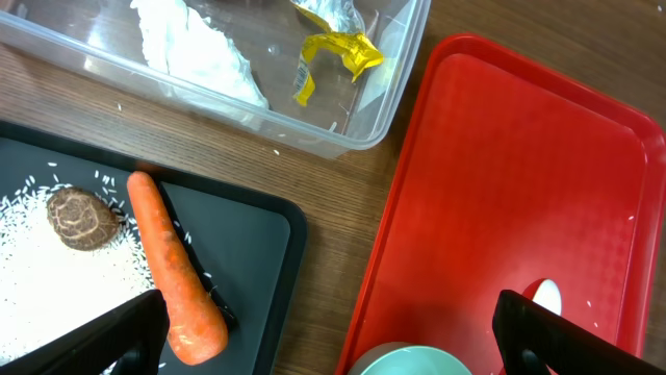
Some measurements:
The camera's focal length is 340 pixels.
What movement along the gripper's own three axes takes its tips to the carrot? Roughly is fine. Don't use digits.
Ninety-two millimetres to the left, one hundred twenty millimetres down, ninety millimetres forward
